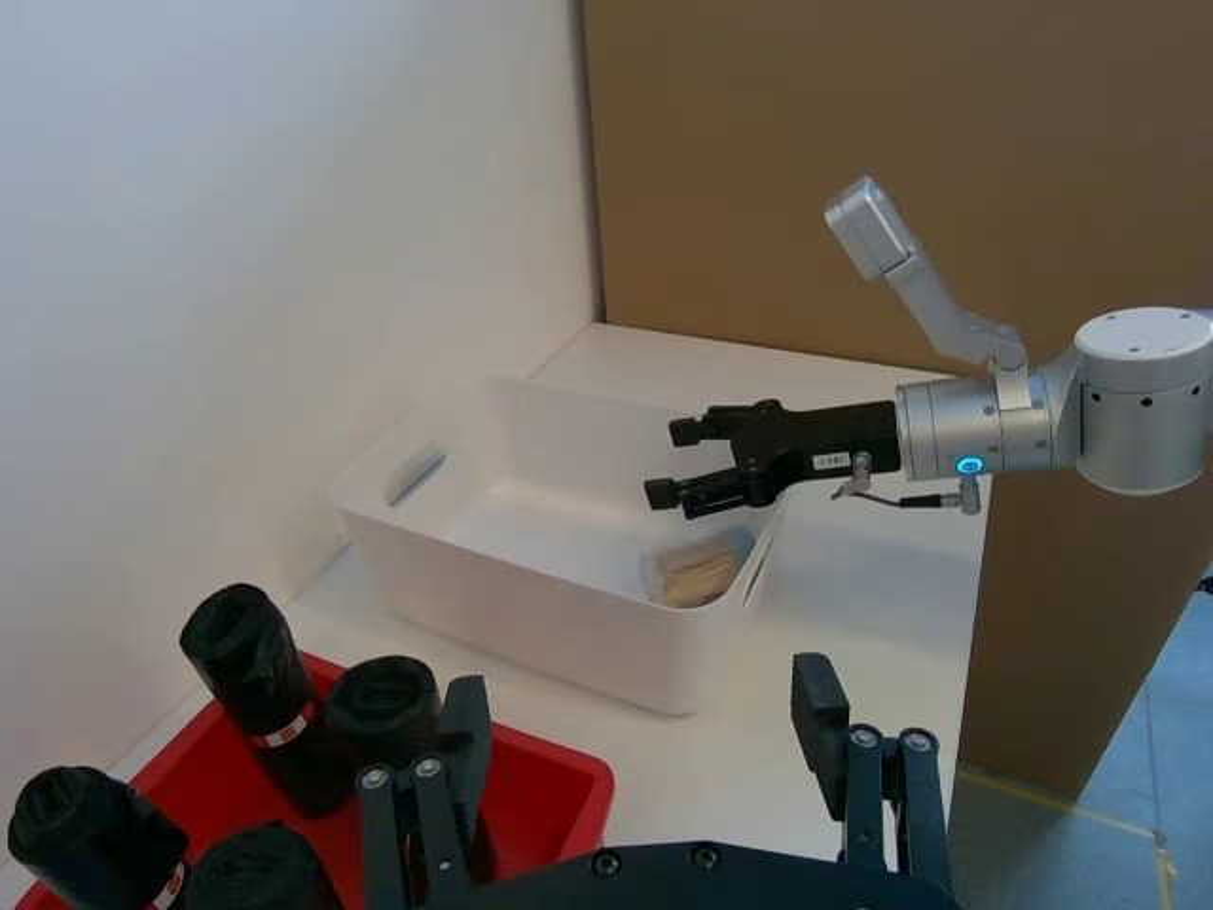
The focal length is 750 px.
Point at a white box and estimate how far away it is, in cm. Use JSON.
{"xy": [499, 516], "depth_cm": 66.4}
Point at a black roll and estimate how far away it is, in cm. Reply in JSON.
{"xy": [237, 643], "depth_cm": 35.3}
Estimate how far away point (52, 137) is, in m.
0.39
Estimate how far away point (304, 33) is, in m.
0.51
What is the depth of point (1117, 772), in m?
1.13
